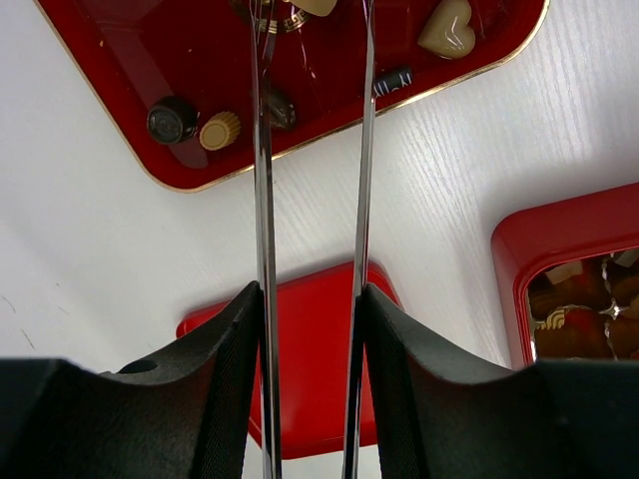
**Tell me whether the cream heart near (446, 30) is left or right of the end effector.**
Right

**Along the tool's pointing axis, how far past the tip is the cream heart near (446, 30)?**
0.123 m

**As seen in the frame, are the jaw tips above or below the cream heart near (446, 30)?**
Below

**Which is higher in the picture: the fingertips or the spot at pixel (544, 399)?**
The fingertips

